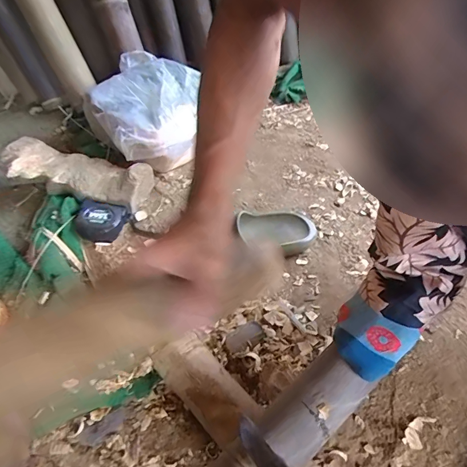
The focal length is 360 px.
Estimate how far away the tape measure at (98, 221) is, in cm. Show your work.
Edges: (74, 217), (123, 227)
True size ≈ 9.7 cm
Size in pixels = sqrt((123 - 74)^2 + (227 - 217)^2) = 50 px
Distance from the camera = focal length * true size / size in pixels = 360 * 9.7 / 50 = 69.8 cm
